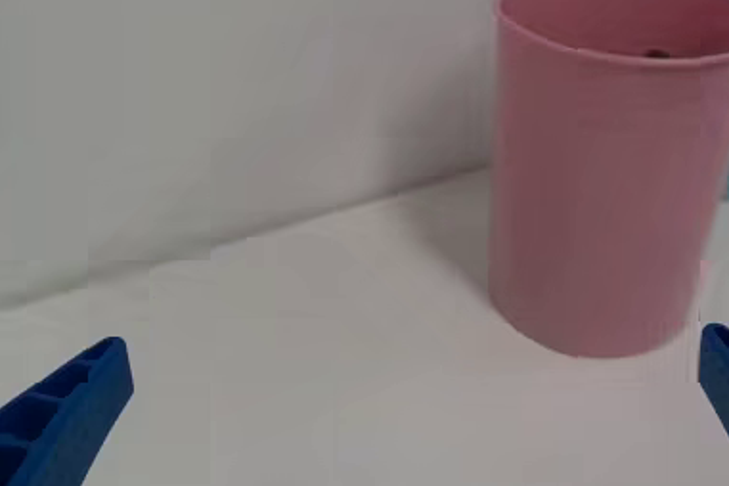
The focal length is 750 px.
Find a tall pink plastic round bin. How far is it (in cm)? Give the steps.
Location: (617, 127)
Edge pixels: (494, 158), (728, 164)
Size in pixels = √((728 - 494)² + (164 - 158)²) = 234 px
Physical size ≈ 14.3 cm
Distance = focal length × physical size / size in pixels = 750 × 14.3 / 234 = 45.8 cm
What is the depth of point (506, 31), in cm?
44.5
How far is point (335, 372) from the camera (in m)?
0.505
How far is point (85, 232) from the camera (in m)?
0.558
